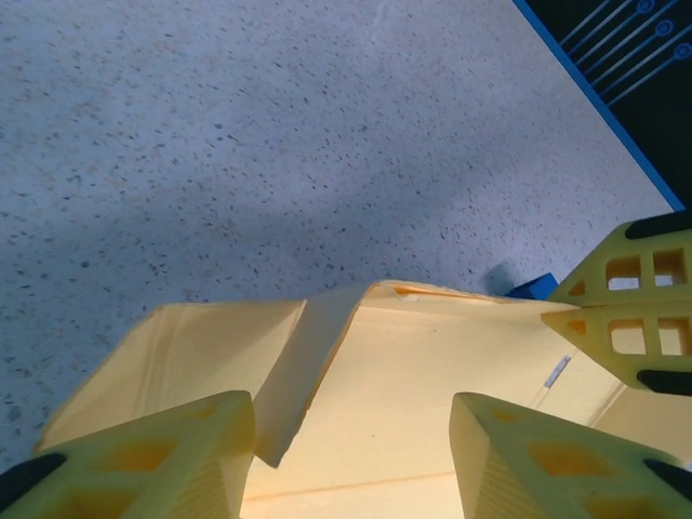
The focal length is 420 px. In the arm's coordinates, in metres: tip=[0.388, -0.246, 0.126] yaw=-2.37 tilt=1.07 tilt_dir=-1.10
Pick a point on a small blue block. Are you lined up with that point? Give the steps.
Small blue block: pixel (542, 287)
Going straight down, the gripper lands at: (227, 451)
Gap right in the image ≈ 0.203 m
Gap up in the image ≈ 0.117 m
Image right, in the arm's axes = (cos(yaw), sin(yaw)) = (cos(-2.37), sin(-2.37)) = (-0.717, -0.697)
Image up, in the arm's axes = (-sin(yaw), cos(yaw)) = (0.697, -0.717)
Move = gap right × image right + gap up × image up = 0.203 × (-0.717, -0.697) + 0.117 × (0.697, -0.717) = (-0.064, -0.225) m
New position = tip + move = (0.388, -0.246) + (-0.064, -0.225) = (0.324, -0.471) m
Distance to move = √((-0.064)² + (-0.225)²) = 0.234 m
Lined up (within 0.02 m)? 0.234 ≥ 0.02, so no
